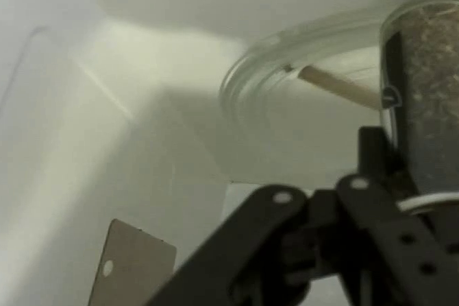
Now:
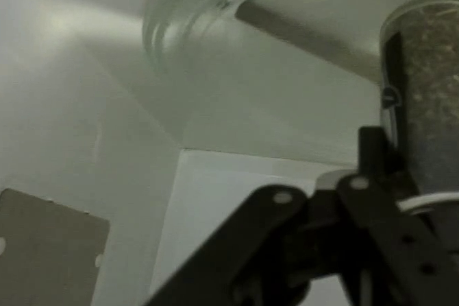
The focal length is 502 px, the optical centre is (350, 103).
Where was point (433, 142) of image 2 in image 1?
moved
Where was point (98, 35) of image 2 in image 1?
[181, 89]
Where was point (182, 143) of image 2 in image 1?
[233, 173]
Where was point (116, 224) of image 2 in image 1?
[180, 249]
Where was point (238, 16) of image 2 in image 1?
[300, 77]
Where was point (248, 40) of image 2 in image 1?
[305, 92]
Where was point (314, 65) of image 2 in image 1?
[359, 110]
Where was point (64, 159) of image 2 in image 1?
[150, 193]
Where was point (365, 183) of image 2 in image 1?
on the gripper
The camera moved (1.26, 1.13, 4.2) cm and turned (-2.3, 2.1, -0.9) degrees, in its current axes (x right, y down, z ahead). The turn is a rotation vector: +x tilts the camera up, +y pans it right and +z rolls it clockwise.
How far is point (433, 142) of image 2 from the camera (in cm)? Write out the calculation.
Match in image 1: it moved, so can't triangulate
Depth: about 14.9 cm
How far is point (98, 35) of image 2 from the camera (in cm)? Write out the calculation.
Match in image 1: (181, 89)
Lens distortion: small
With the camera's turn undone = (181, 89) rotated by (2.3, -2.1, 0.9) degrees = (160, 66)
Disparity in x = 160 - 98 = 62 px
Pixels from centre = 160 - 350 = -190 px
Depth = (focal length * move right - pixels from centre * move ahead) / disparity = (502 * 1.26 - (-190) * 4.2) / 62 = (632.52 - (-798)) / 62 = 1430.52 / 62 = 23.1 cm
